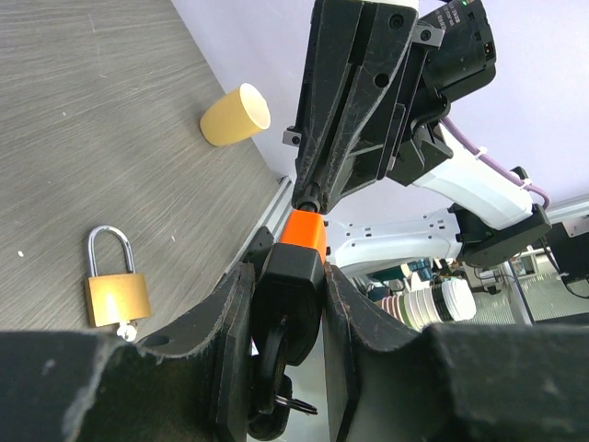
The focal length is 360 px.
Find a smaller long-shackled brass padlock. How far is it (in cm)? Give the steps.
Position in the image: (117, 298)
Endpoints: (86, 287), (144, 279)
Apparent size = sqrt((144 - 86)**2 + (287 - 279)**2) = 59 px
Actual size ~ 6.2 cm
Distance from the camera = focal length * actual size / apparent size = 360 * 6.2 / 59 = 37.8 cm
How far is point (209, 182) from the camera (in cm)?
60.2
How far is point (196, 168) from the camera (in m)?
0.585
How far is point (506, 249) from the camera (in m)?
0.473
